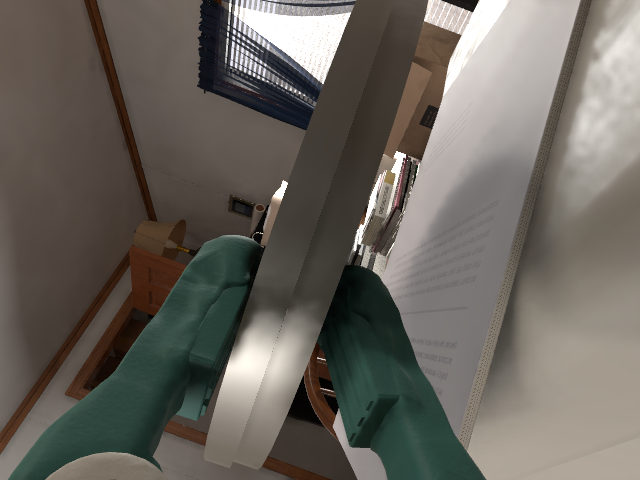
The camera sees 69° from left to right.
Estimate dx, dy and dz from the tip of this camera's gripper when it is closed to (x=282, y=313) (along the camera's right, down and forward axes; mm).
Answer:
(0, 2, -28)

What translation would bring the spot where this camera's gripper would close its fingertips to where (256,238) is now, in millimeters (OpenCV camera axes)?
(-382, -22, 2745)

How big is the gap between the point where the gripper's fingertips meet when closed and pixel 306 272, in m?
0.030

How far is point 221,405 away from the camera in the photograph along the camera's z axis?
105mm

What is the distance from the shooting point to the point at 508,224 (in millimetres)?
156

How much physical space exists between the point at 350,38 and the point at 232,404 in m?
0.083

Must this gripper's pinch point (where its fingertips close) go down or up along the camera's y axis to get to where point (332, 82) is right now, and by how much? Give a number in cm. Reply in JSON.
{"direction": "up", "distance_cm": 4.4}

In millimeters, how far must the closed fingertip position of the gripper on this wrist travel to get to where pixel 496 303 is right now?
66

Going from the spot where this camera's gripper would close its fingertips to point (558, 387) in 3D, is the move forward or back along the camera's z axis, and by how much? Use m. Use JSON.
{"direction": "forward", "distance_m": 0.026}

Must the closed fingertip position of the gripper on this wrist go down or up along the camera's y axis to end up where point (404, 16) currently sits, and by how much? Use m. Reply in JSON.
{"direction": "up", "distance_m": 0.064}

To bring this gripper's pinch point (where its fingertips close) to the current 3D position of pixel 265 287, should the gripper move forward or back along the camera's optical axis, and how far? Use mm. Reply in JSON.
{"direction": "back", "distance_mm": 29}

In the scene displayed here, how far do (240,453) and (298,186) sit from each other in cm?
7.8

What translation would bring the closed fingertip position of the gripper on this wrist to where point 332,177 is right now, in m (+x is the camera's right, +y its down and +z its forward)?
(0.010, -0.024, -0.031)

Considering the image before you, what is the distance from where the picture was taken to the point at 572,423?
0.534ft

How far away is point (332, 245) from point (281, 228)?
11mm

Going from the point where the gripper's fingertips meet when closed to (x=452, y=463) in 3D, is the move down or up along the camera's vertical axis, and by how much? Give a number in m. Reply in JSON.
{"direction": "down", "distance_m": 0.027}

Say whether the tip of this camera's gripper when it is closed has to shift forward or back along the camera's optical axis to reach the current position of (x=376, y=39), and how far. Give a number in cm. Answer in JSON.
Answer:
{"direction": "back", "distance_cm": 2.3}

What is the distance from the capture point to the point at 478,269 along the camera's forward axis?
0.550 feet

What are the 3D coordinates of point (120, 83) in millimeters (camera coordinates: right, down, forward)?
(-1166, -914, 2726)

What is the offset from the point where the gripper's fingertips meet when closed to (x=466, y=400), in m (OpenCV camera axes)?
(0.051, 0.035, 0.016)
